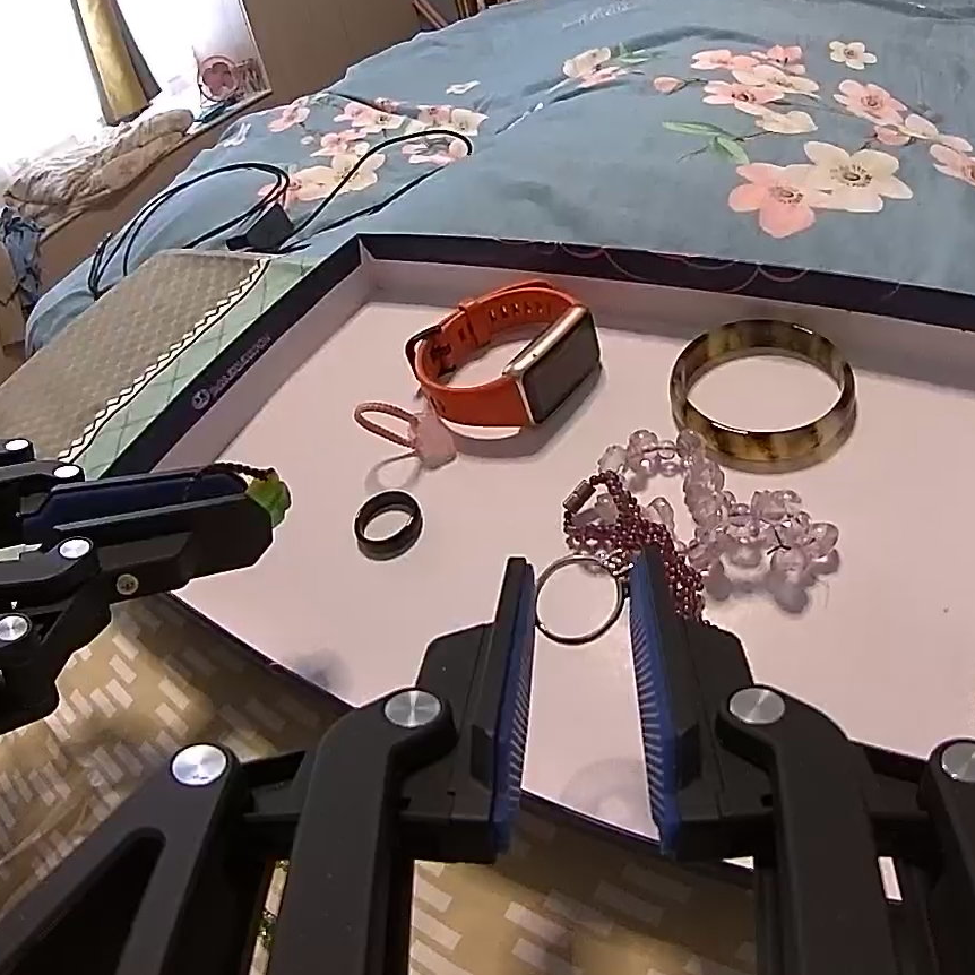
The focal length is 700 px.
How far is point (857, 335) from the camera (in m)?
0.229
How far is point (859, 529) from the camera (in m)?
0.184
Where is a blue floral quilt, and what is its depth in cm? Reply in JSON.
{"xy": [878, 96], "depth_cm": 62.4}
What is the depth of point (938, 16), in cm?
95.1
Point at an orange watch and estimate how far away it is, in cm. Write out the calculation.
Location: (551, 367)
Edges: (426, 395), (594, 325)
Apparent size = sqrt((594 - 426)^2 + (395 - 325)^2) = 182 px
True size ≈ 6.3 cm
Depth = focal length * true size / apparent size = 700 * 6.3 / 182 = 24.2 cm
